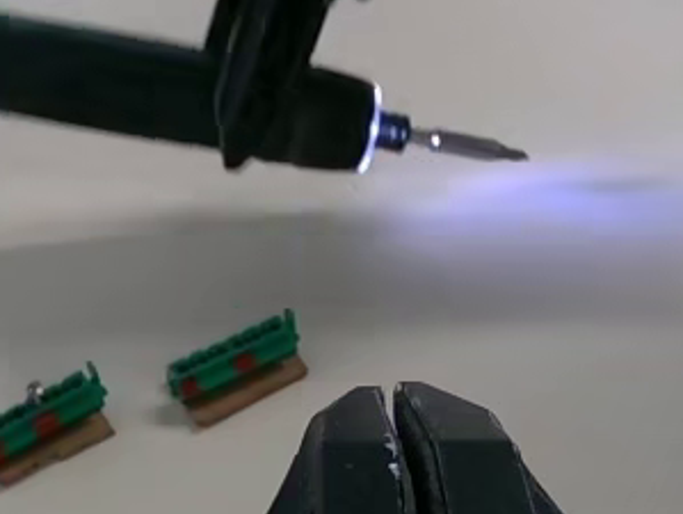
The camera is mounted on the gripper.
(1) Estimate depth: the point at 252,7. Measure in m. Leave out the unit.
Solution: 0.248
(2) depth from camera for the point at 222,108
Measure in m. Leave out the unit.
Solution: 0.271
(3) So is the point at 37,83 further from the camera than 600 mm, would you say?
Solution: no
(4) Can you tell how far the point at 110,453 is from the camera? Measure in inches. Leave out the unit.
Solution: 10.7
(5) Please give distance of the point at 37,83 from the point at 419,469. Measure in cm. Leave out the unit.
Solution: 24.1
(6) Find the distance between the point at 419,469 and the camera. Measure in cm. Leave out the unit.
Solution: 7.1
